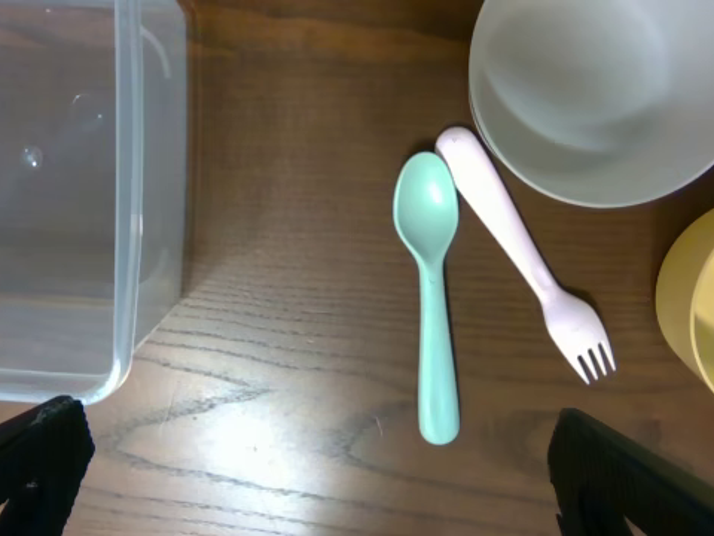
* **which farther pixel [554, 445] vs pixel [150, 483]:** pixel [150, 483]
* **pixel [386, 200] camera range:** 10.2 in
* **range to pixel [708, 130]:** 8.7 in
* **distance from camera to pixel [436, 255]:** 10.3 in
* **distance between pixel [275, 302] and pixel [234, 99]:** 4.4 in
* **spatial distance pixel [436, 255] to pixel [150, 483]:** 8.6 in
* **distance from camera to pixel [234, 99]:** 9.8 in
